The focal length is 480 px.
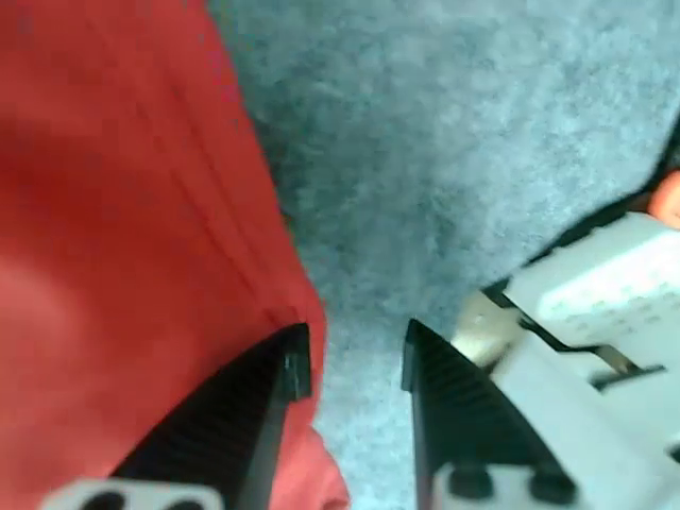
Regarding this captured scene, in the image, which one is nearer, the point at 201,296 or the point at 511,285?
the point at 201,296

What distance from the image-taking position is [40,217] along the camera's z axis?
9.4cm

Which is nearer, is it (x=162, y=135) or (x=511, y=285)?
(x=162, y=135)

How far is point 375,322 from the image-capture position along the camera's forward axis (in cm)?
15.0

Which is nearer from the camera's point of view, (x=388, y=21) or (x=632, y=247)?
(x=388, y=21)

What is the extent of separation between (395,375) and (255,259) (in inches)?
2.88

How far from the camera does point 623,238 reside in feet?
0.51

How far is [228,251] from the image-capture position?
0.379 ft

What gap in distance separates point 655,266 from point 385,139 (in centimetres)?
10.2

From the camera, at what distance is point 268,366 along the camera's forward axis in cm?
11.4

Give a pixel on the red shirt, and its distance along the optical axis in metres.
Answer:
[128, 234], 0.103 metres

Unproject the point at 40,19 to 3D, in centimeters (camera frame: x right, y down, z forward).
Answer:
(-5.1, -4.1, 8.2)

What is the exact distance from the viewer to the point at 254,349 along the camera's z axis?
0.395 feet

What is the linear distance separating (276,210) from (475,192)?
0.06 m

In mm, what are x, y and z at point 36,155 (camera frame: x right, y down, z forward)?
(-56, -19, 90)

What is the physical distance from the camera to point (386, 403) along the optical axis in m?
0.17

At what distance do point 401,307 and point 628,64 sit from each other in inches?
3.70

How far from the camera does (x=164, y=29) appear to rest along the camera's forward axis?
0.09 meters
